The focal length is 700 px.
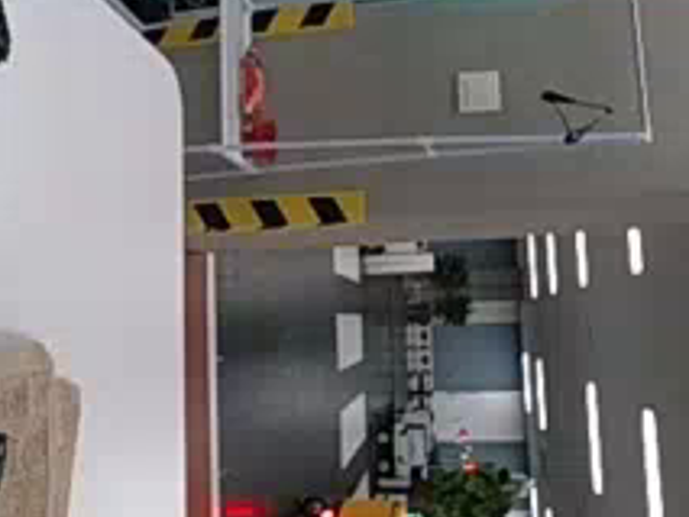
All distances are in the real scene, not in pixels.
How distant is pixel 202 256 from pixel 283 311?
164.9 centimetres

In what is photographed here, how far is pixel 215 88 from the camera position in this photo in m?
2.27

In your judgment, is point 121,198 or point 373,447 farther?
point 373,447

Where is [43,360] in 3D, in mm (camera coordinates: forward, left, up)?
(367, 163, -55)

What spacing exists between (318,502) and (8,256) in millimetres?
4644

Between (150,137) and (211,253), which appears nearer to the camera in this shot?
(150,137)

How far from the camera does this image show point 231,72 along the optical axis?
1.96m

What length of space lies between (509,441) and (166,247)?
13867mm

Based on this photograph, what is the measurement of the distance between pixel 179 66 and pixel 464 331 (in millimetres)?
12096

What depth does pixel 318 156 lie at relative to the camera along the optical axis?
218.5 centimetres

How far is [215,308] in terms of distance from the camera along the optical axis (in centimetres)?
329.9

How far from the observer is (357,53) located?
223.0 centimetres

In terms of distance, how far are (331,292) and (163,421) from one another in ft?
20.29

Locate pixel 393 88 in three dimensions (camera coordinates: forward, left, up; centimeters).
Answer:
(219.7, -14.6, 53.1)

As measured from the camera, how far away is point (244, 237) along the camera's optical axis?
8.008ft

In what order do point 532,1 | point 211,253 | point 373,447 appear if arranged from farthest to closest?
point 373,447
point 211,253
point 532,1

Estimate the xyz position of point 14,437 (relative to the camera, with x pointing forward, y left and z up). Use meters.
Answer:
(0.337, 0.164, -0.089)

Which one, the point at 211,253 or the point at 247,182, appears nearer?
the point at 247,182

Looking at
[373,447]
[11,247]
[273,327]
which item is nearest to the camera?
[11,247]

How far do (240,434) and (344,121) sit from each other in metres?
2.03

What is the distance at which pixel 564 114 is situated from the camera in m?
2.10

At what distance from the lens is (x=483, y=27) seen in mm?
2174

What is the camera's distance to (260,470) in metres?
3.96
